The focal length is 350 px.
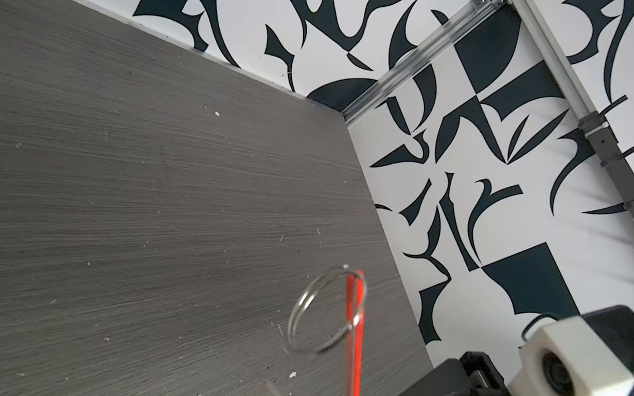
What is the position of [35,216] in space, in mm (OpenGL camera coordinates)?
(-259, -17, -341)

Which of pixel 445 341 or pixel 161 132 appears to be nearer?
pixel 161 132

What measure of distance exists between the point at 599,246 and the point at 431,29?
0.544m

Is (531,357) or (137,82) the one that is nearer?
(531,357)

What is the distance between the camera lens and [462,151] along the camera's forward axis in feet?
2.503

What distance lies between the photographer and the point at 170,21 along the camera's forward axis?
588mm

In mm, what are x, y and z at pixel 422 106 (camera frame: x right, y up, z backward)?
(259, 206, -836)

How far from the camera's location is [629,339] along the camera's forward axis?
126 mm

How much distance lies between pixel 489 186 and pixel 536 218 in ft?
0.365

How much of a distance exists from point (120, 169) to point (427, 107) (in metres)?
0.662

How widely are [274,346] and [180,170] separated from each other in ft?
0.829

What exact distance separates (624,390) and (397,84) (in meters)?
0.833

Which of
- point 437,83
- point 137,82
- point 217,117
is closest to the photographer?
point 137,82

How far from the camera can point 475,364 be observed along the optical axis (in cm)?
20.3

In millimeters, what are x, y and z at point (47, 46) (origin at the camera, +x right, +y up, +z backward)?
(-303, 158, -430)

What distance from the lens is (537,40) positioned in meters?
0.664

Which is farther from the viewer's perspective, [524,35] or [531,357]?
[524,35]

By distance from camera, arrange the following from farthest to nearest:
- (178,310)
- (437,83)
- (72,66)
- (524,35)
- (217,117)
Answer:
(437,83)
(524,35)
(217,117)
(72,66)
(178,310)

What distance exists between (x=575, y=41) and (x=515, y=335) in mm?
546

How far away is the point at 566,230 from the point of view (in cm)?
61.8

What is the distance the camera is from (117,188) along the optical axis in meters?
0.408

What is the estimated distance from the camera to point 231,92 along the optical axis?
63.2 centimetres

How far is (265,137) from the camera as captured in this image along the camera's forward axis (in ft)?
2.108
